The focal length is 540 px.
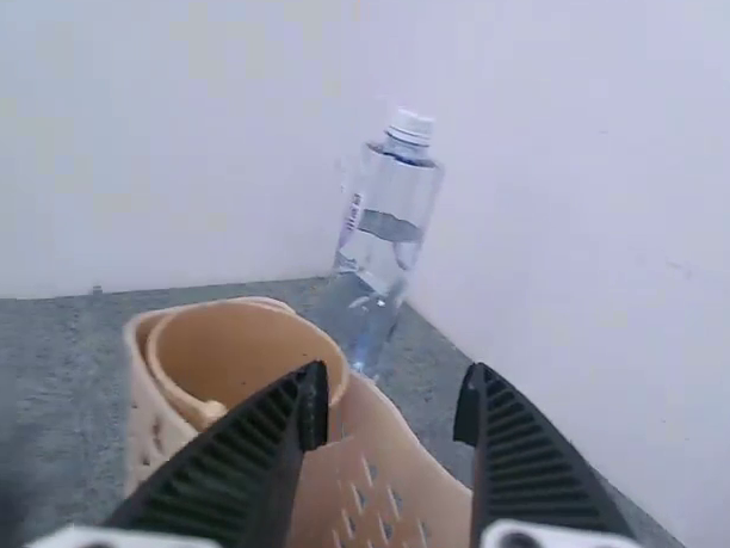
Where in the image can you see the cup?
[235, 353]

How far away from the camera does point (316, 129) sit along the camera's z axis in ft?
1.762

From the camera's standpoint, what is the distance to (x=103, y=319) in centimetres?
43.9

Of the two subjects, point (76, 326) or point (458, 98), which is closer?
point (76, 326)

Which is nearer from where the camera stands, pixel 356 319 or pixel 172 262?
pixel 356 319

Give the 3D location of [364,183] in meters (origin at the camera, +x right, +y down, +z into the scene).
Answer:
(0.000, -0.066, 0.388)

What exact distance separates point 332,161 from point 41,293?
0.964 ft

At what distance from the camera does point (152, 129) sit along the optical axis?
1.463ft

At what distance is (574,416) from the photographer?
487 mm

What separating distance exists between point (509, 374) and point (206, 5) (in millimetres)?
425

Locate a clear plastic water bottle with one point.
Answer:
[384,257]

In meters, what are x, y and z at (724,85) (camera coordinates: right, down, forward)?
(0.251, -0.132, 0.372)

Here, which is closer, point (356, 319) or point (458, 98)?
point (356, 319)

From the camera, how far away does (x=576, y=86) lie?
0.458 metres

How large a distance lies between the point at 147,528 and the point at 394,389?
39.8 centimetres

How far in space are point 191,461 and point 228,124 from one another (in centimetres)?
43.4

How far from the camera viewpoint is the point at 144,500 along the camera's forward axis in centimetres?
8.1

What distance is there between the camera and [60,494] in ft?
1.002

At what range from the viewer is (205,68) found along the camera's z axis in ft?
1.458

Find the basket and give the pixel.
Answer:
(384, 485)
